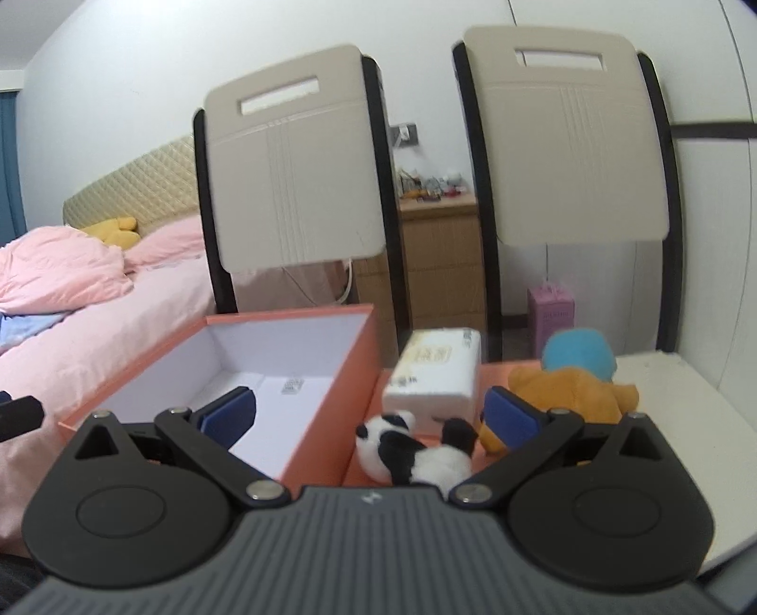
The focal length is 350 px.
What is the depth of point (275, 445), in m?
0.41
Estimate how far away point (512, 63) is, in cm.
38.0
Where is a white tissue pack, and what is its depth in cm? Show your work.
Pixel: (435, 376)
Edge pixels: (390, 376), (477, 384)
Size in the image = √((477 - 390)² + (384 - 376)²) = 87 px
True size ≈ 8.6 cm
Depth = focal length × true size / size in the image = 350 × 8.6 / 87 = 34.6 cm
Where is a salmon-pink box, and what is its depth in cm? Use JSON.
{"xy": [311, 366], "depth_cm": 54.8}
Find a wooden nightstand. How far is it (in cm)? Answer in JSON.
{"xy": [440, 231], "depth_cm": 92.1}
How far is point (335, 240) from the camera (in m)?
0.52
